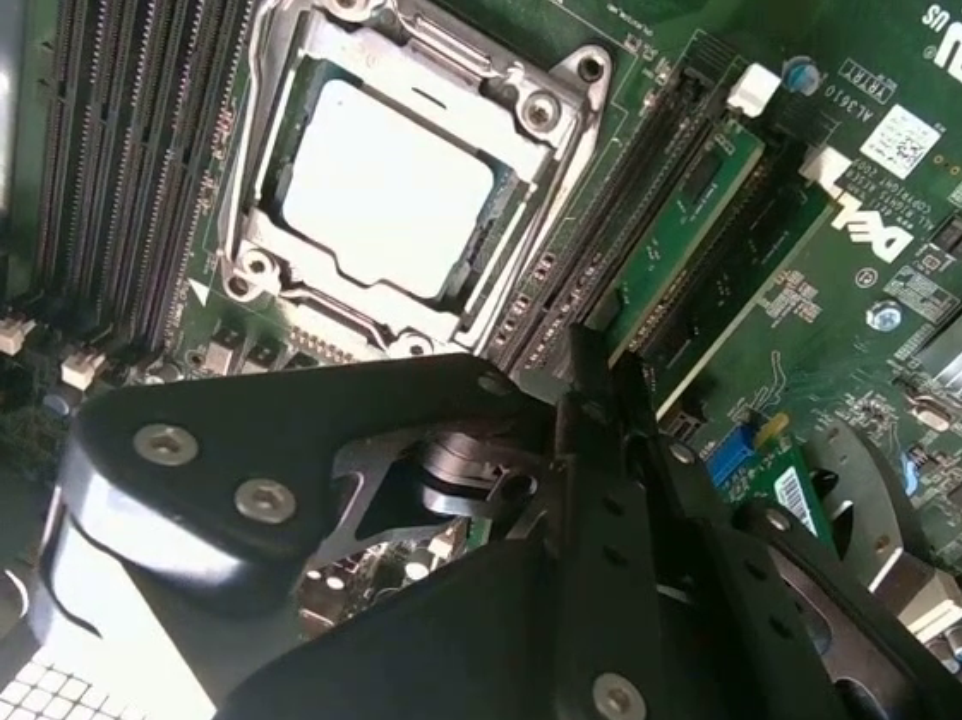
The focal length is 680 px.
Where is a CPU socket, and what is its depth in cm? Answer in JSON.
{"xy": [408, 160], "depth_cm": 15.6}
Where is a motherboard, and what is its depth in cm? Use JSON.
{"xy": [817, 203], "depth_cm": 13.0}
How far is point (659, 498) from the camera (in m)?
0.117
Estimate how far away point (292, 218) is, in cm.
16.7
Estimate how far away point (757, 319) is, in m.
0.176
